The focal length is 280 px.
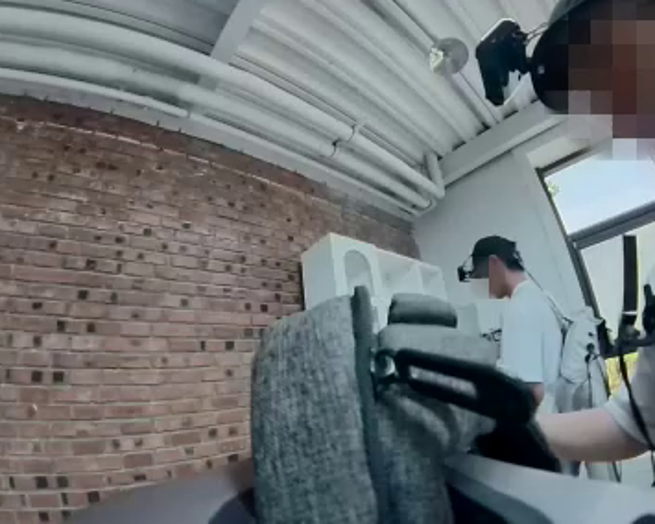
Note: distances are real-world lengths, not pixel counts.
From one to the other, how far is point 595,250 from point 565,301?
1.720 ft

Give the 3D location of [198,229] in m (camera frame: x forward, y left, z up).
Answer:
(1.279, 0.602, 0.158)

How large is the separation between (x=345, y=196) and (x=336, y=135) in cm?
57.0

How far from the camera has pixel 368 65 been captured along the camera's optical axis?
1.55m

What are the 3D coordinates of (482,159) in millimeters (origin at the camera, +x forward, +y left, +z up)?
(2004, -1216, 864)

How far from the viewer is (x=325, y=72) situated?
156.8cm

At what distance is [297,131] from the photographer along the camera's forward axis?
1.51m

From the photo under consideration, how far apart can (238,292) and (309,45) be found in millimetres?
1379

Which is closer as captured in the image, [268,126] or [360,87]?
[268,126]

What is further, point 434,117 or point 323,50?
point 434,117

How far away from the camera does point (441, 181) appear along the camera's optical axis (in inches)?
83.93

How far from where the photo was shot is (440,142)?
2.14 metres

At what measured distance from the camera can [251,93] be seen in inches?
49.68

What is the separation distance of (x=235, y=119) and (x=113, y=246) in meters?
0.85

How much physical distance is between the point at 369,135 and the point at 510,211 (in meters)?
1.17

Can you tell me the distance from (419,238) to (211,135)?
5.849ft

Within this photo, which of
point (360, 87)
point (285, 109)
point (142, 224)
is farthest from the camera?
point (360, 87)

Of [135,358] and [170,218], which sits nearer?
[135,358]

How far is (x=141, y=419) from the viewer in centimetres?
83.0

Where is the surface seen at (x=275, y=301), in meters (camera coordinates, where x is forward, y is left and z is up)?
(1.375, 0.258, -0.193)

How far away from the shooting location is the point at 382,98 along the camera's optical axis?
1748 millimetres

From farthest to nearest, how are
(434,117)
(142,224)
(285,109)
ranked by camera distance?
(434,117) → (285,109) → (142,224)

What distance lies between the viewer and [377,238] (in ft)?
6.89
